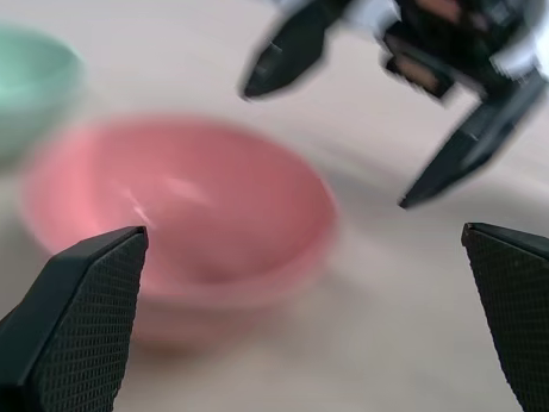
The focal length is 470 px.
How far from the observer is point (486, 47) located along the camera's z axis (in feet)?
0.625

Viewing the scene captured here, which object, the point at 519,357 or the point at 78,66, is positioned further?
the point at 78,66

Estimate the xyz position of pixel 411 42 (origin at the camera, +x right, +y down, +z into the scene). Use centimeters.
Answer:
(6.3, -7.6, 21.7)

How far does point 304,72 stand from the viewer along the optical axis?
234 millimetres

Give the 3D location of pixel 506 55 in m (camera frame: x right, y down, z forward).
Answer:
(0.097, -0.063, 0.195)

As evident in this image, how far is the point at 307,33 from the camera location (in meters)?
0.221

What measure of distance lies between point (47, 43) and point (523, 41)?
296 mm

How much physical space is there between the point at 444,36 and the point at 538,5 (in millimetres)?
38

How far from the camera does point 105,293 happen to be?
0.256ft

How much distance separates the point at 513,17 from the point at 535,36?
23 millimetres

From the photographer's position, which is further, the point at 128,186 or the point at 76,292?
the point at 128,186

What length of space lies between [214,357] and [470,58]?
16.5 cm

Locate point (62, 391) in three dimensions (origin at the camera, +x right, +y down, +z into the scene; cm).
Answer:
(-2.9, 2.5, 6.3)

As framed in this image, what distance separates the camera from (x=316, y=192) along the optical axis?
8.98 inches

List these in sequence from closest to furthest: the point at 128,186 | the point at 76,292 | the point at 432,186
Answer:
the point at 76,292
the point at 432,186
the point at 128,186

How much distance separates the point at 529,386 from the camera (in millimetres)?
79

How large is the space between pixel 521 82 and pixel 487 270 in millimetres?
126

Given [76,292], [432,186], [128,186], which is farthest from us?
[128,186]

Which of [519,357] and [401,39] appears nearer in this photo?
[519,357]

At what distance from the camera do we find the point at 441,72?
21.3 cm

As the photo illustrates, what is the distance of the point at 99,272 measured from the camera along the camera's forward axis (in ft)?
0.251

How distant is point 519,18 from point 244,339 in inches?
6.92

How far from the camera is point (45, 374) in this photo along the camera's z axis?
0.193 ft
